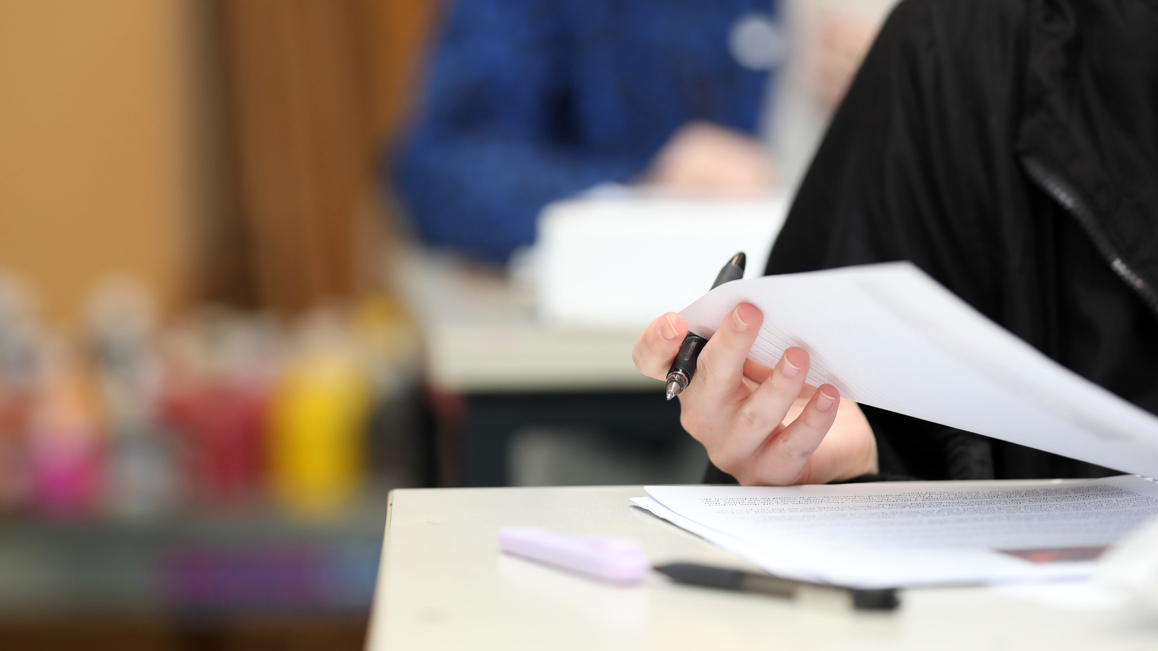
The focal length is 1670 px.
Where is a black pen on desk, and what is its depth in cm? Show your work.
Position in the image: (778, 586)
Endpoints: (653, 568), (899, 603)
Span in the image = √((899 − 653)² + (603 − 568)²) = 248 px
Actual span ≈ 12.6 cm
Distance = focal length × actual span / span in the image = 1670 × 12.6 / 248 = 84.8 cm
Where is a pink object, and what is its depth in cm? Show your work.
Position in the image: (579, 553)
Endpoints: (499, 537), (650, 568)
Span in the image = √((650 − 499)² + (568 − 537)²) = 154 px
Actual span ≈ 8.1 cm
Distance = focal length × actual span / span in the image = 1670 × 8.1 / 154 = 87.8 cm
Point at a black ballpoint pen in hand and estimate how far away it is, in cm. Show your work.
Position in the image: (695, 340)
Endpoints: (667, 398), (741, 251)
Span in the image = √((741 − 667)² + (398 − 251)²) = 165 px
Actual span ≈ 10.4 cm
Distance = focal length × actual span / span in the image = 1670 × 10.4 / 165 = 105.3 cm
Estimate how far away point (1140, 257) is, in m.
1.264
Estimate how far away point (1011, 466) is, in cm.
131.8
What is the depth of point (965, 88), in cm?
139.0
